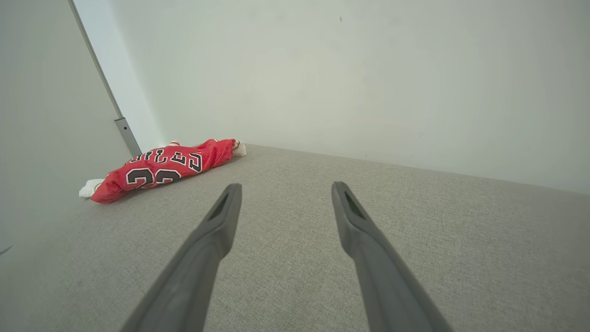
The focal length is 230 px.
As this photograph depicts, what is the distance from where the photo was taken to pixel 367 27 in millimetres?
463

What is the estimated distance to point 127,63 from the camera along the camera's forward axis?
100.3cm

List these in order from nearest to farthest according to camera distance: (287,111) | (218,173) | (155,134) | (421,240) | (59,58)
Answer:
(421,240) < (218,173) < (287,111) < (59,58) < (155,134)

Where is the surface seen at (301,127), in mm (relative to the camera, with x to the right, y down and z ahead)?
(24, -109, 658)

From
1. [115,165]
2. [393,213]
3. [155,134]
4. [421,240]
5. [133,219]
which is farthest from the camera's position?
[155,134]

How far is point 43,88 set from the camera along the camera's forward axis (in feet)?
2.547

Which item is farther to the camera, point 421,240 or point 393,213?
point 393,213

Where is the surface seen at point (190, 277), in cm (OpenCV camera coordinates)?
(-2.9, 3.2, 6.4)

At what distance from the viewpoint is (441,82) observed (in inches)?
17.16

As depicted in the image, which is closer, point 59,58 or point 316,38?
point 316,38

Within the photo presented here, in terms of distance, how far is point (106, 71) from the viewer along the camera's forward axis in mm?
946

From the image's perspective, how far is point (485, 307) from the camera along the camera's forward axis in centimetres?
16.1

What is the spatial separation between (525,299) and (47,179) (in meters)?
1.297

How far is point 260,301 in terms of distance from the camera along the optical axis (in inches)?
7.56

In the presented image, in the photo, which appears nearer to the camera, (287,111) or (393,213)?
(393,213)

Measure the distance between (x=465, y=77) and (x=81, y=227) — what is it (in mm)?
700

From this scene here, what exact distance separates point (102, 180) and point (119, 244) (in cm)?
23.9

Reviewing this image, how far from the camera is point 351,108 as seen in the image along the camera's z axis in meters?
0.556

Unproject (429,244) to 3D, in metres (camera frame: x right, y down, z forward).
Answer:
(0.135, 0.079, 0.221)

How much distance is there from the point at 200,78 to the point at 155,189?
1.767 ft

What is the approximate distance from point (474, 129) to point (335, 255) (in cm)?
41.8

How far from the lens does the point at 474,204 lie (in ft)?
0.880

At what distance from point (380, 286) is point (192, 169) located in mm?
399
